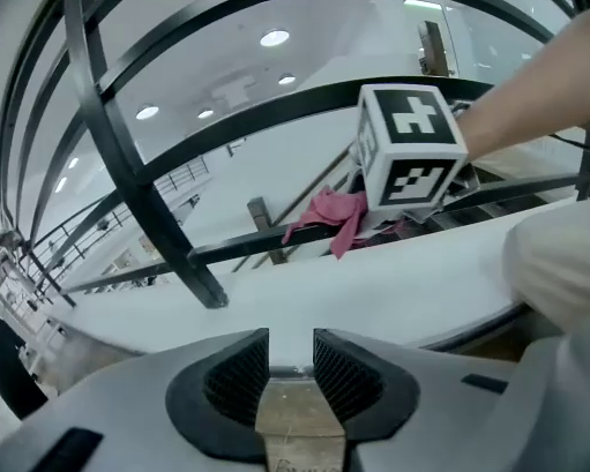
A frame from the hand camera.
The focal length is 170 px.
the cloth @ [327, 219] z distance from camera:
25 centimeters
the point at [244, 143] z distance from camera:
160 centimeters
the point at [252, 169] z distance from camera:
174 centimeters
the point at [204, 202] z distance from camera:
197 centimeters
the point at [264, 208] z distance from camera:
194 centimeters
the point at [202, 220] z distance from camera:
212 centimeters
